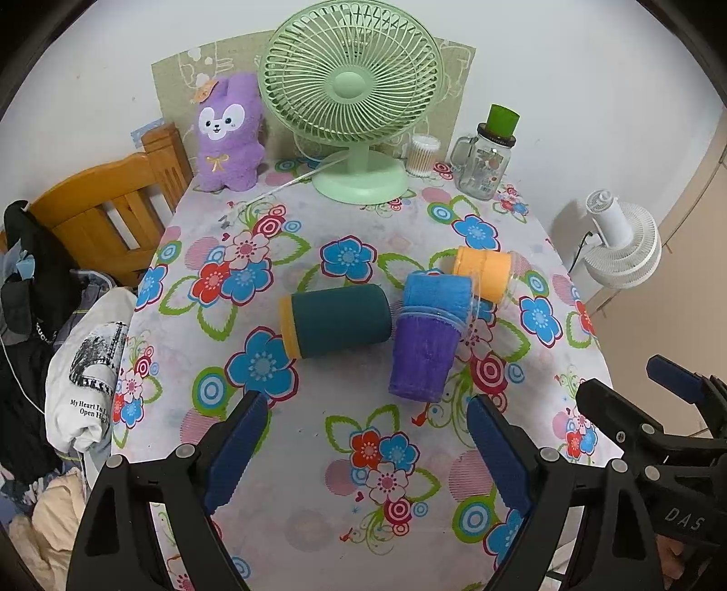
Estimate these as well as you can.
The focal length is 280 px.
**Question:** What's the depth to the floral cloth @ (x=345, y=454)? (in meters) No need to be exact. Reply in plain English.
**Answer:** Along the camera's viewing axis, the floral cloth @ (x=345, y=454) is 0.25 metres out.

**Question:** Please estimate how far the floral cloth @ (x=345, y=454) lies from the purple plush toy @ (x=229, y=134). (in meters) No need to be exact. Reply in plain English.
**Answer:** A string stretched from the floral cloth @ (x=345, y=454) to the purple plush toy @ (x=229, y=134) would measure 0.49 metres.

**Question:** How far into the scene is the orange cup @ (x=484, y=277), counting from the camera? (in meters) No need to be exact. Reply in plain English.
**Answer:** The distance from the camera to the orange cup @ (x=484, y=277) comes out to 0.31 metres.

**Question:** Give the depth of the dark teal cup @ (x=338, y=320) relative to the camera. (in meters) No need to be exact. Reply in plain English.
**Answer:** The camera is separated from the dark teal cup @ (x=338, y=320) by 0.27 metres.

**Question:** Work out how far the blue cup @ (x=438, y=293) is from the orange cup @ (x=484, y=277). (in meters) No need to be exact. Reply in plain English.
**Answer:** Between the blue cup @ (x=438, y=293) and the orange cup @ (x=484, y=277), the distance is 0.07 metres.

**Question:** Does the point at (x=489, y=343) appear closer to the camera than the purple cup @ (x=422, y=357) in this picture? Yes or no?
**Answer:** no

